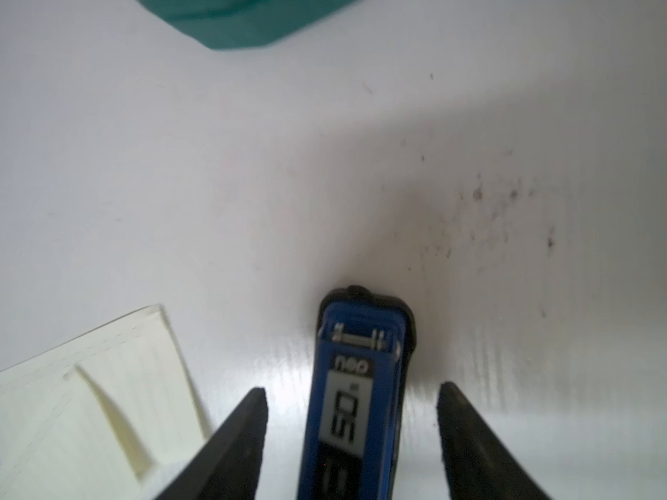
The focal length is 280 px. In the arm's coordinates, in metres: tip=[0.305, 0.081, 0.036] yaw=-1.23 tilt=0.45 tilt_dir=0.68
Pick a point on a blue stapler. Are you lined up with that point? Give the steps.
Blue stapler: pixel (355, 412)
Going straight down, the gripper lands at: (349, 398)
Gap right in the picture ≈ 0.002 m
Gap up in the picture ≈ -0.004 m
Picture right, in the arm's axes = (cos(yaw), sin(yaw)) = (cos(-1.23), sin(-1.23)) = (0.334, -0.942)
Picture up, in the arm's axes = (-sin(yaw), cos(yaw)) = (0.942, 0.334)
Move = gap right * picture right + gap up * picture up = 0.002 * (0.334, -0.942) + (-0.004) * (0.942, 0.334) = (-0.003, -0.003) m
Goal = tip + move = (0.305, 0.081) + (-0.003, -0.003) = (0.302, 0.078) m
Distance to move = sqrt((-0.003)^2 + (-0.003)^2) = 0.004 m
Lined up (within 0.02 m)? 0.004 < 0.02, so yes
